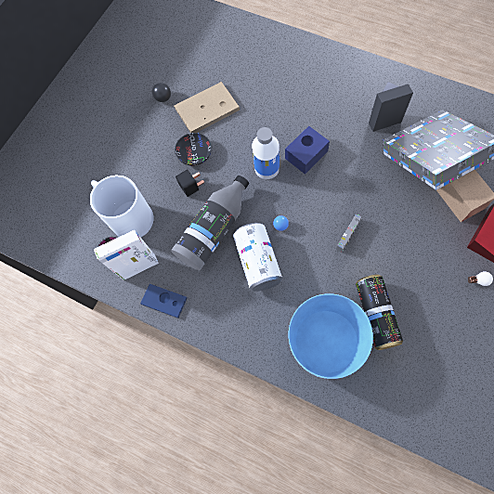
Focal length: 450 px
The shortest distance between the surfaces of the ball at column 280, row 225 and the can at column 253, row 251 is 22 mm.
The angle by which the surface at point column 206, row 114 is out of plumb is 90 degrees.
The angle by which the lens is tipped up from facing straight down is 21 degrees.
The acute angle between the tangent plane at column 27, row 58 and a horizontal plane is 90 degrees.
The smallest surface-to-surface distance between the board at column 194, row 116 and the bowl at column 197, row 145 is 13 mm.
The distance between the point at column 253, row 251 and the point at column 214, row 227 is 94 mm.
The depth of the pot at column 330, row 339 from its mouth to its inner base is 76 mm.
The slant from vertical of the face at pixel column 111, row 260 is 0 degrees.
